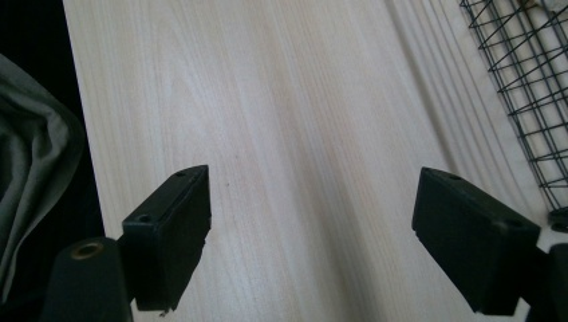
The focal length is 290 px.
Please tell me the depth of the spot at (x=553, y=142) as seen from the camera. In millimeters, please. 150 millimeters.
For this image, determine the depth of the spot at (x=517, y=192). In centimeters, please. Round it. 15 centimeters.
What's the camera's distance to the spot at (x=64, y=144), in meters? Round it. 0.29 meters.
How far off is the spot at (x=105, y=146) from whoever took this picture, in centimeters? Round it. 19 centimeters.
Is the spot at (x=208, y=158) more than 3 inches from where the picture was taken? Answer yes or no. Yes.
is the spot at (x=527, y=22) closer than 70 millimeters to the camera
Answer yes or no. No.
